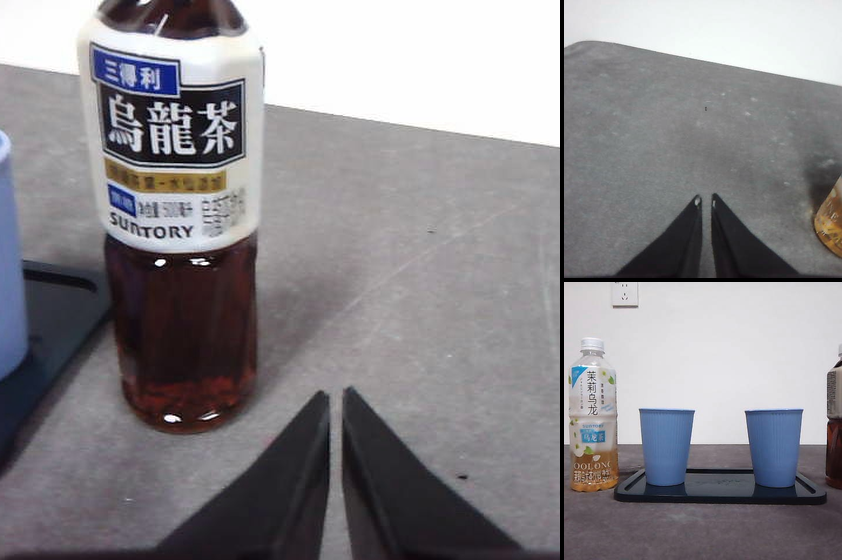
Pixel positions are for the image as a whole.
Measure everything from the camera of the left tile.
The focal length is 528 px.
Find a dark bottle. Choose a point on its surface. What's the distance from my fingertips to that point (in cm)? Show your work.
Where the fingertips would meet: at (337, 406), depth: about 12.3 cm
Dark bottle: at (177, 224), depth: about 18.9 cm
Ahead = object depth - fingertip depth = 18.9 - 12.3 = 6.6 cm
Right of the fingertips: about -5.6 cm
Down from the fingertips: about -4.9 cm
Distance = sqrt(ahead^2 + right^2 + down^2) = sqrt(6.6^2 + (-5.6)^2 + (-4.9)^2) = 9.9 cm
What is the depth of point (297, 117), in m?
0.661
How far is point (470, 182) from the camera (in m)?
0.559
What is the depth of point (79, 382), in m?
0.263
